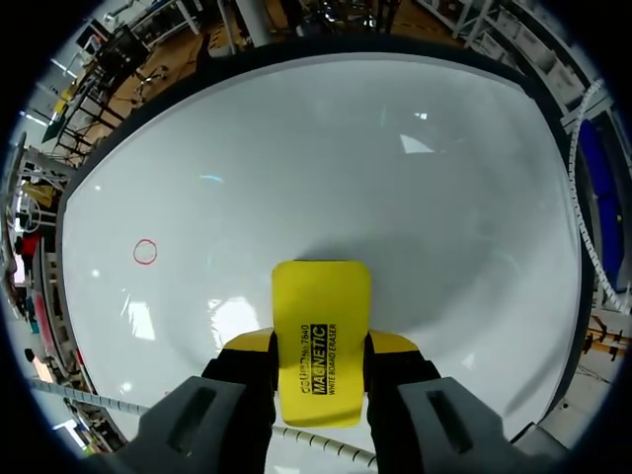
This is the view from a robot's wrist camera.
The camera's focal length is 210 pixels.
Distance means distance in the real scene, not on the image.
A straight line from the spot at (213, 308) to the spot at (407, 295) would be 5 inches long.
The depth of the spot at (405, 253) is 5 inches.
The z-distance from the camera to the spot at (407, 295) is 5 inches.
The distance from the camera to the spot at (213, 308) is 5 inches.
